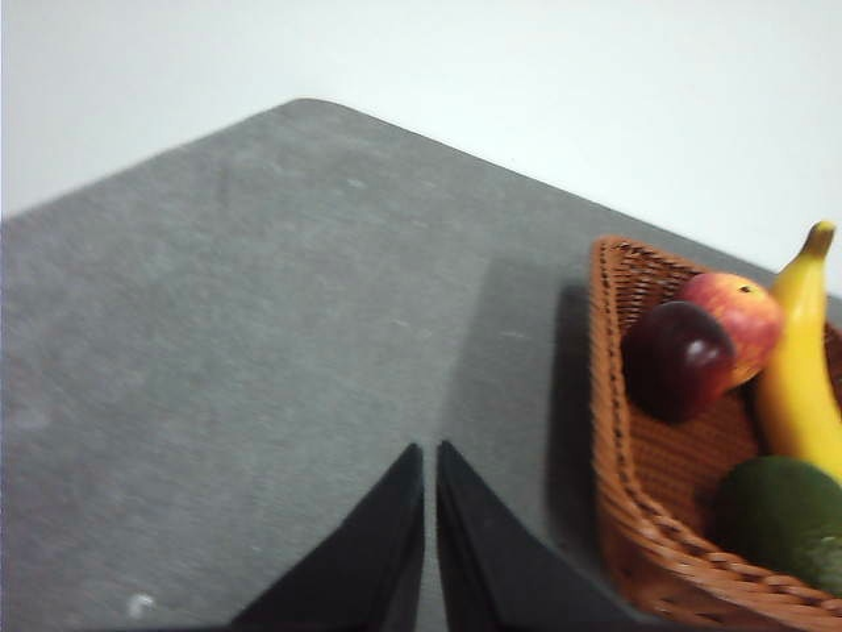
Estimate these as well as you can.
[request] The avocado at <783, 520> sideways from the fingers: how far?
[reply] My estimate is 5.6in right.
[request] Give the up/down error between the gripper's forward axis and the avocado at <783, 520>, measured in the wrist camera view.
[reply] It's 3.7in down.
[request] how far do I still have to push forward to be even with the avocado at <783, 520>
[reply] Looks like 3.8in.
